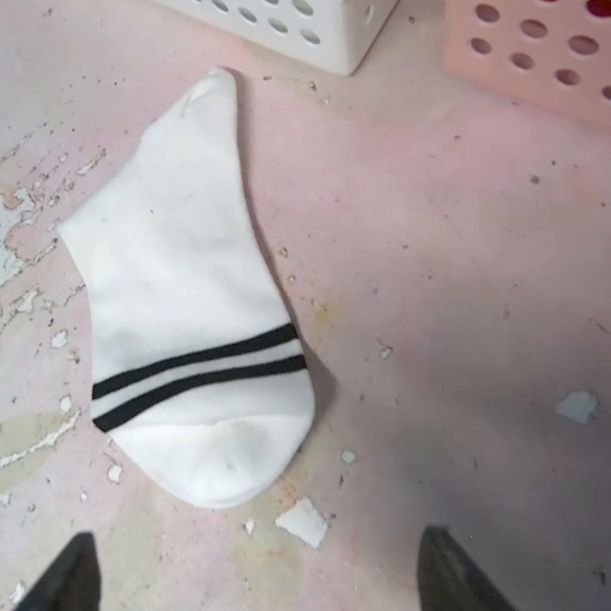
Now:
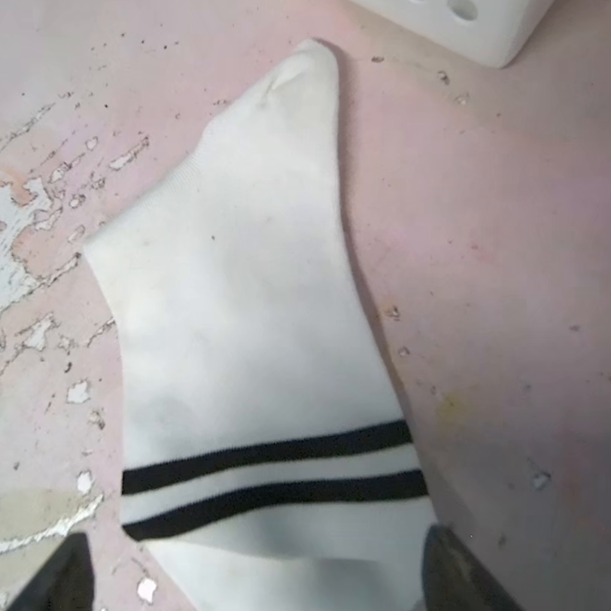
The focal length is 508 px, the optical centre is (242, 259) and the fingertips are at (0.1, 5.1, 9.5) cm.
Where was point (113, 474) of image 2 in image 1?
[87, 391]
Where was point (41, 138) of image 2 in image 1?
[24, 158]
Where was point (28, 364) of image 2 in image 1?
[20, 324]
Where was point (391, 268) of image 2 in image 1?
[281, 221]
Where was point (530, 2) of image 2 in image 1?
[347, 28]
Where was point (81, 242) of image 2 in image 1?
[57, 228]
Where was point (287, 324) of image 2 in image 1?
[208, 267]
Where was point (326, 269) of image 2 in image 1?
[234, 225]
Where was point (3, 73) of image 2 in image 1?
out of view
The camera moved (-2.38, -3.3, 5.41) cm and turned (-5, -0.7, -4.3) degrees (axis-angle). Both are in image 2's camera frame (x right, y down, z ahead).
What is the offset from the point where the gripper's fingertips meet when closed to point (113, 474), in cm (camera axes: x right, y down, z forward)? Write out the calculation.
Same point in image 1: (87, 391)
Lens distortion: small
Without the rotation = (87, 391) rotated by (5, 0.7, 4.3) degrees = (89, 333)
Disparity in y = 333 - 474 = -141 px
Pixels from centre = 333 - 259 = 74 px
Depth = (focal length · move down - pixels from centre · move ahead) / disparity = (508 · (-3.3) - 74 · 5.41) / (-141) = (-1676.4 - 400.34) / (-141) = -2076.74 / (-141) = 14.7 cm
Right of the camera ≈ -3.7 cm
Down from the camera ≈ 5.8 cm
Offset = (right, down, depth) - fingertips = (-3.7, 5.8, 14.7) - (0.1, 5.1, 9.5) = (-3.8, 0.7, 5.2) cm
Between the fingers? no
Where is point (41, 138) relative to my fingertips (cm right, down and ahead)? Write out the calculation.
Same point in image 1: (24, 158)
Lens distortion: small
Without the rotation = (24, 158) rotated by (5, 0.7, 4.3) degrees = (36, 95)
Disparity in y = 95 - 138 = -43 px
Pixels from centre = 95 - 259 = -164 px
Depth = (focal length · move down - pixels from centre · move ahead) / disparity = (508 · (-3.3) - (-164) · 5.41) / (-43) = (-1676.4 - (-887.24)) / (-43) = -789.16 / (-43) = 18.4 cm
Right of the camera ≈ -7.3 cm
Down from the camera ≈ -4.1 cm
Offset = (right, down, depth) - fingertips = (-7.3, -4.1, 18.4) - (0.1, 5.1, 9.5) = (-7.4, -9.2, 8.9) cm
Between the fingers? no
